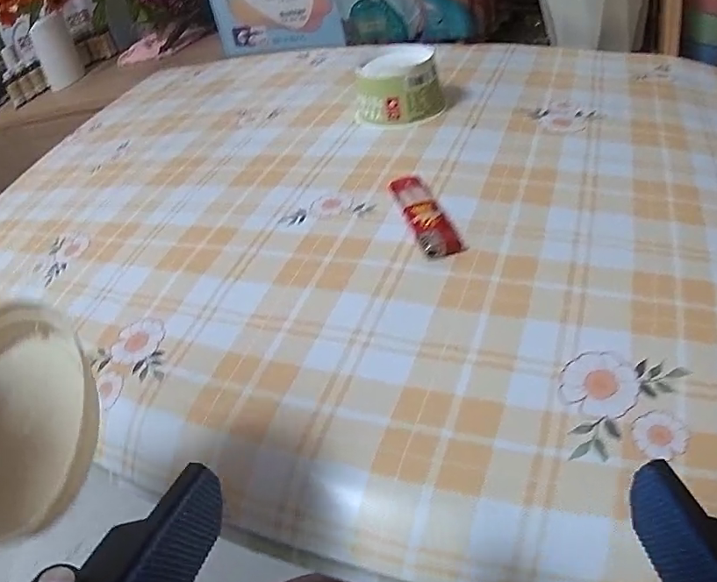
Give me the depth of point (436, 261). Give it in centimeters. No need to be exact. It's 32 centimeters away.
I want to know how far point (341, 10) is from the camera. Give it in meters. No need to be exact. Point (341, 10) sits about 0.69 meters away.
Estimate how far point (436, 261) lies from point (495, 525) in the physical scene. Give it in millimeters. The distance is about 166 millimeters.
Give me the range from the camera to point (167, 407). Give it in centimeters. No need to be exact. 28 centimeters from the camera.
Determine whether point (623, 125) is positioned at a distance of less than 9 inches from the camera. no
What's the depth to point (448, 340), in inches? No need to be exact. Estimated at 11 inches.
